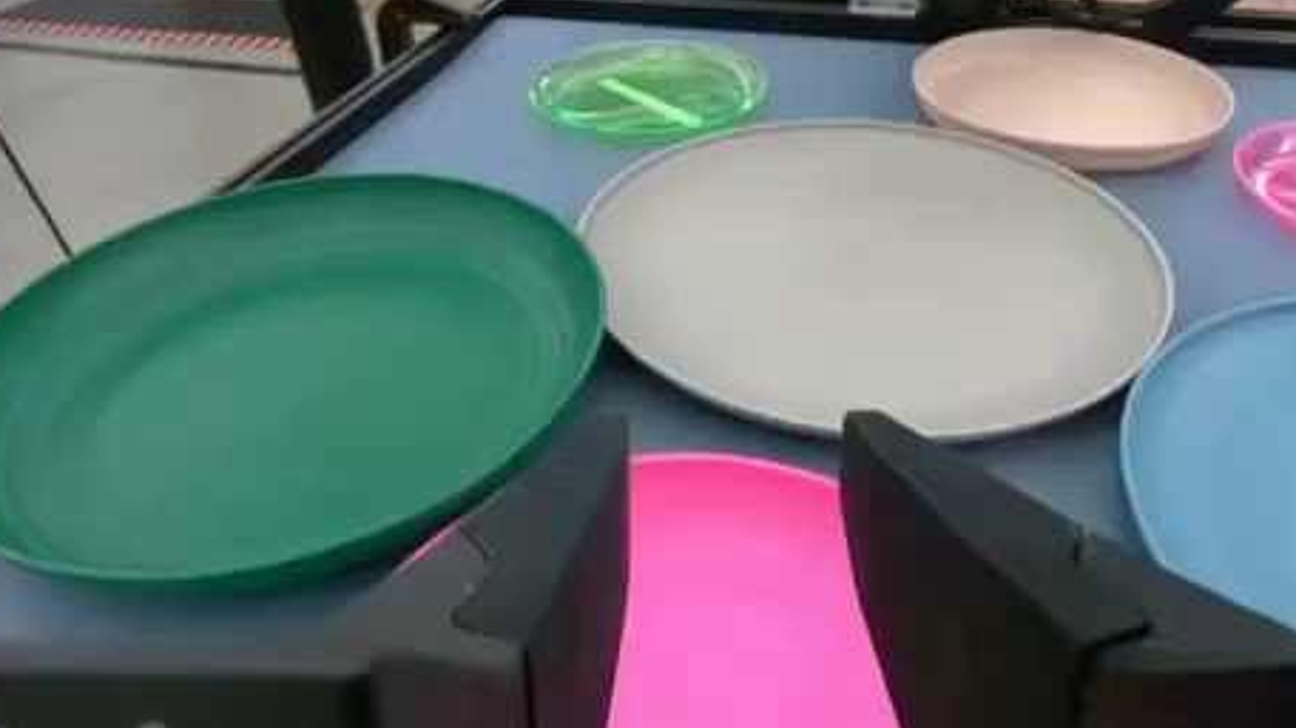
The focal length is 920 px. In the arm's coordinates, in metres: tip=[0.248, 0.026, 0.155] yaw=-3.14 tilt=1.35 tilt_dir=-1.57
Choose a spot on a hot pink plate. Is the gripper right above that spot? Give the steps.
Hot pink plate: pixel (734, 669)
Going straight down, the gripper lands: below the image
Offset right in the image ≈ 0.010 m
Offset up in the image ≈ 0.081 m
Image right, in the arm's axes = (cos(yaw), sin(yaw)) = (cos(-3.14), sin(-3.14)) = (-1.000, -0.002)
Image up, in the arm's axes = (-sin(yaw), cos(yaw)) = (0.002, -1.000)
Move = offset right · image right + offset up · image up = 0.010 · (-1.000, -0.002) + 0.081 · (0.002, -1.000) = (-0.010, -0.081) m
Goal = tip + move = (0.248, 0.026) + (-0.010, -0.081) = (0.238, -0.055) m
Length of the move = √((-0.010)² + (-0.081)²) = 0.082 m
Lined up (within 0.02 m)? 0.082 ≥ 0.02, so no
